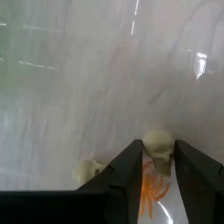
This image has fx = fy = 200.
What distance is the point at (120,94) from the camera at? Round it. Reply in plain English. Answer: Estimated at 4 inches.
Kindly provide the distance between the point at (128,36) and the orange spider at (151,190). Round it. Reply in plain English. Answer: About 3 inches apart.
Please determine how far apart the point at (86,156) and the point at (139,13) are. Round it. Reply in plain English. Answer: They're about 3 inches apart.
